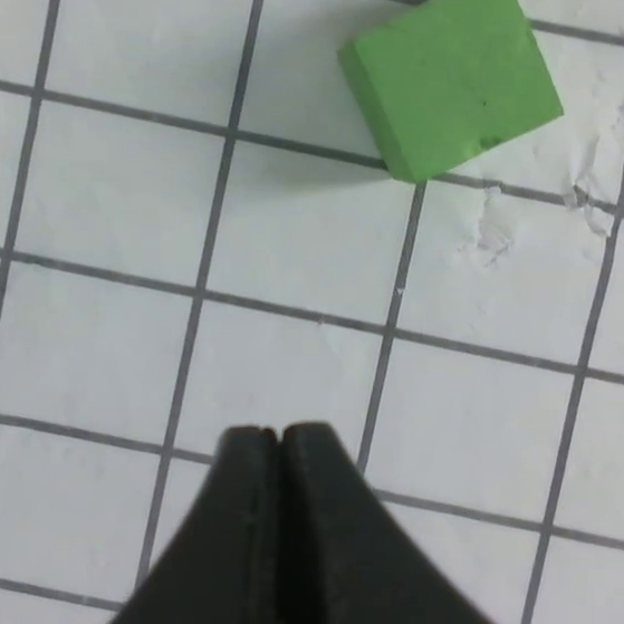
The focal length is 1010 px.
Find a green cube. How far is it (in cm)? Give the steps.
Pixel: (448, 75)
Opposite edges: (416, 8), (484, 151)
Size in pixels = sqrt((484 - 416)^2 + (151 - 8)^2) = 158 px
Real size ≈ 3.3 cm
Distance = focal length * real size / size in pixels = 1010 * 3.3 / 158 = 21.1 cm
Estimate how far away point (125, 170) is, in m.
0.248
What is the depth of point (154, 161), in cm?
24.8
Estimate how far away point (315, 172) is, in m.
0.248
